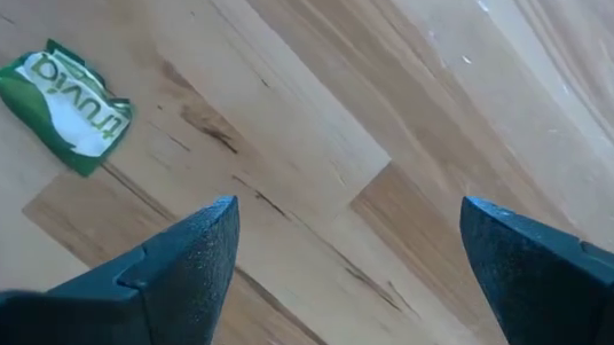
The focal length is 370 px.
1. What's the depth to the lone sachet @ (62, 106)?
About 6 inches from the camera.
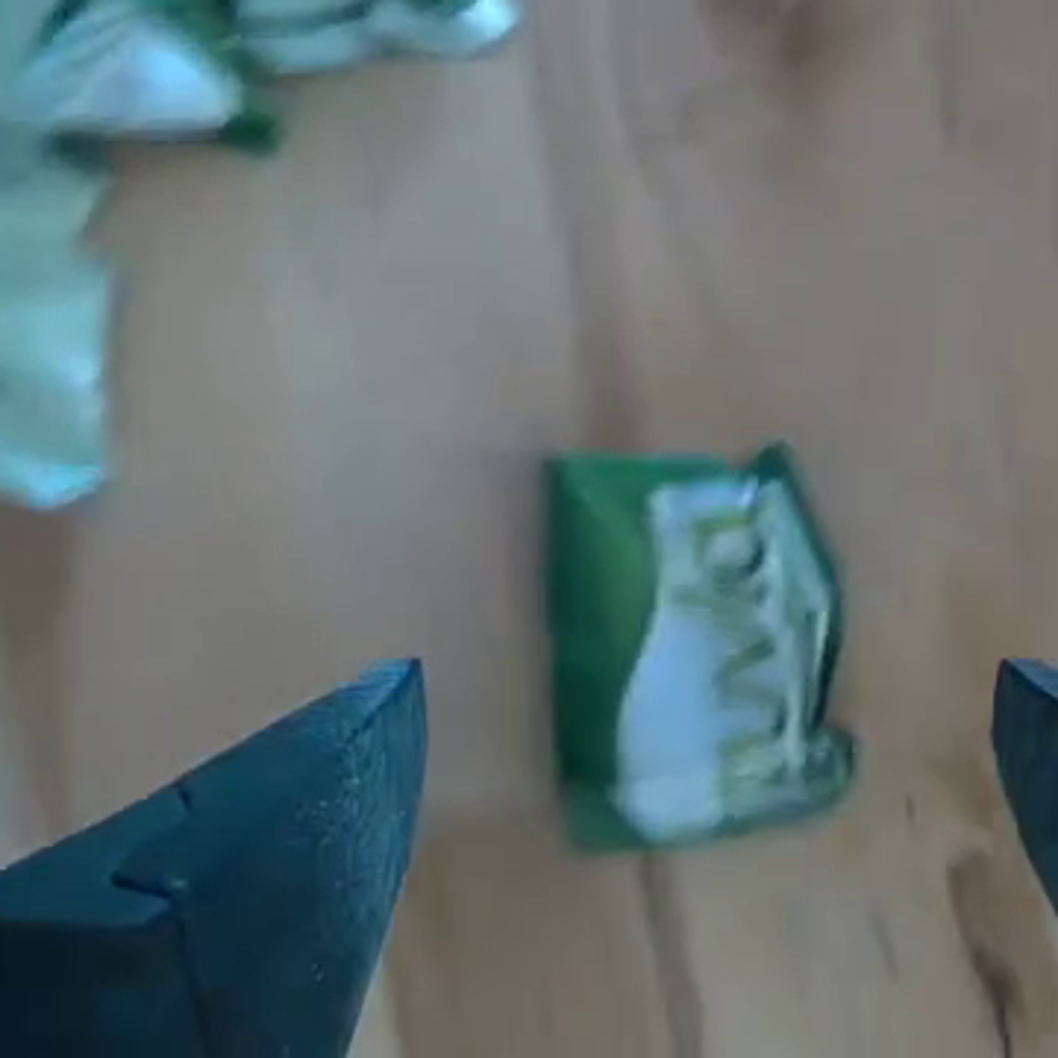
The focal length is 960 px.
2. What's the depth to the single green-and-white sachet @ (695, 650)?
About 5 inches from the camera.
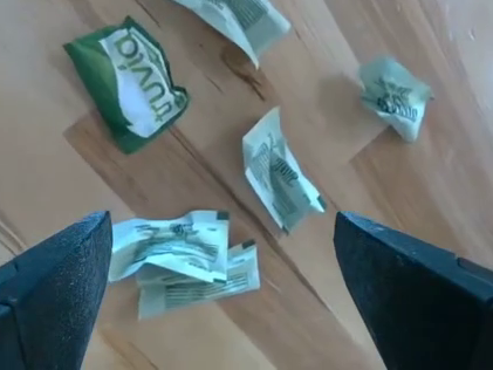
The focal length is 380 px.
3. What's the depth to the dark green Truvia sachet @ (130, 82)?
About 6 inches from the camera.
